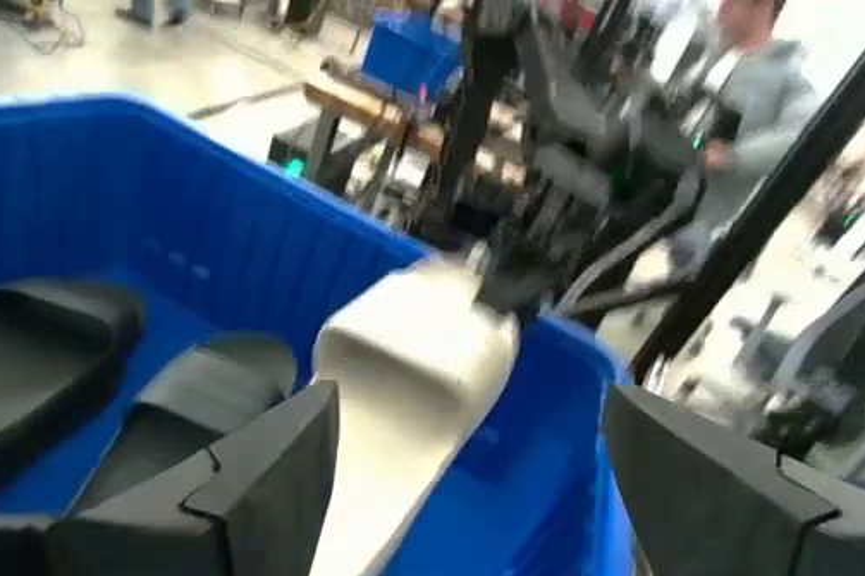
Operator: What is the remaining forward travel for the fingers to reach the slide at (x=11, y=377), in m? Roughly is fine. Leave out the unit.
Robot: 0.23
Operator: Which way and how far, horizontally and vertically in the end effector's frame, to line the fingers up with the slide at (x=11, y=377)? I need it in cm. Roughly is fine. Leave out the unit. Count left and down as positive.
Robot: [29, 11]
